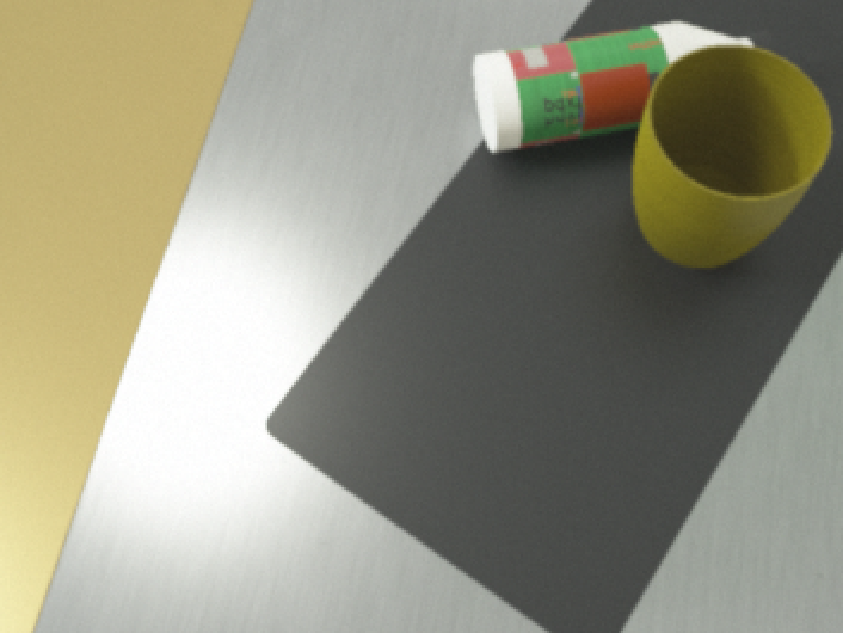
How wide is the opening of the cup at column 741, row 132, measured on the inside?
9.2 centimeters
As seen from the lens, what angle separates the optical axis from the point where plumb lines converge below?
22°
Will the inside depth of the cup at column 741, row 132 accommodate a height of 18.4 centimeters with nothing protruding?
No
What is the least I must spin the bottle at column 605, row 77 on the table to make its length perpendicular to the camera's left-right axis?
78°
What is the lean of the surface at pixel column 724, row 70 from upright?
1°
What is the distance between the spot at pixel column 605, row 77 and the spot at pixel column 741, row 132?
8.7 centimeters
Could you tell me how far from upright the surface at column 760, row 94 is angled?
2°
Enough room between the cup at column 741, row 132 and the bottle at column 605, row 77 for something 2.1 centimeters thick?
No
